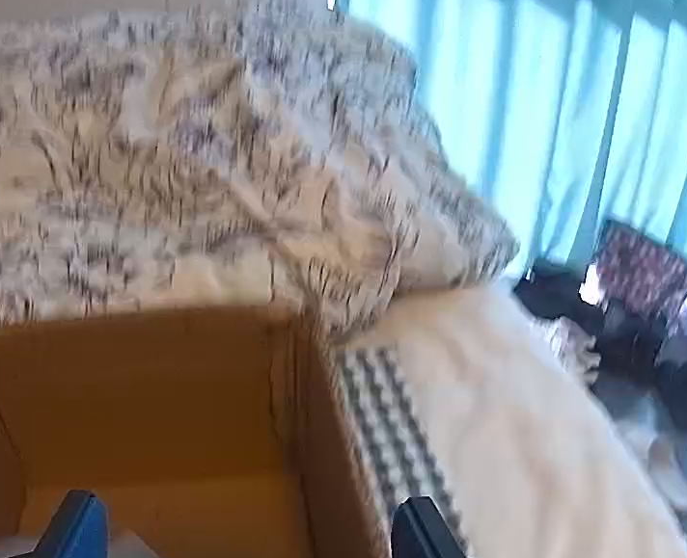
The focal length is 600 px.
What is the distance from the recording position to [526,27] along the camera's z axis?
135.8cm

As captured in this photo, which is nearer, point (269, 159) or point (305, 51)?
point (269, 159)

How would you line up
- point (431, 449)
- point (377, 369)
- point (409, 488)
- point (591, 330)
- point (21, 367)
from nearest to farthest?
point (21, 367) → point (409, 488) → point (431, 449) → point (377, 369) → point (591, 330)

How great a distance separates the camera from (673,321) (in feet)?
5.374

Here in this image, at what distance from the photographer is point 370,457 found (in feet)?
1.438

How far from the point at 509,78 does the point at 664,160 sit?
26.19 inches

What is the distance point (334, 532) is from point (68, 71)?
637 mm

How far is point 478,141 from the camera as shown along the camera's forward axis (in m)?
1.495

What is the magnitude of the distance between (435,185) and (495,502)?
1.145 ft

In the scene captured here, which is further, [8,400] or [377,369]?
[377,369]

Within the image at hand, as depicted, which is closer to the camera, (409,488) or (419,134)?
(409,488)

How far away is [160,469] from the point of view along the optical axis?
389 mm

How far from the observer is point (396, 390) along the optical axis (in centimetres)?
50.3

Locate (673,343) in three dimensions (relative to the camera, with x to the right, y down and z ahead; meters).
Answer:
(0.992, 0.159, 1.577)

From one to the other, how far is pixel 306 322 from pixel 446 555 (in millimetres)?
245

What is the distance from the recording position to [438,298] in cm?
63.0

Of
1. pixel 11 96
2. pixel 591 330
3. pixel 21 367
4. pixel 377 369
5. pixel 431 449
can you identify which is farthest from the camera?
pixel 591 330

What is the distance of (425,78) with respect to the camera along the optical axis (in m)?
1.393

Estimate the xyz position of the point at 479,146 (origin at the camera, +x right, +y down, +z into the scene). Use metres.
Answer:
(0.357, -0.348, 1.505)

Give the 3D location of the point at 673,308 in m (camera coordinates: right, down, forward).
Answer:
(1.037, 0.062, 1.664)

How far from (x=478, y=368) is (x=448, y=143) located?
41.33 inches

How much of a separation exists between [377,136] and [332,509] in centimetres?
45.6

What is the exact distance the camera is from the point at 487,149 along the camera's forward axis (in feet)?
4.962
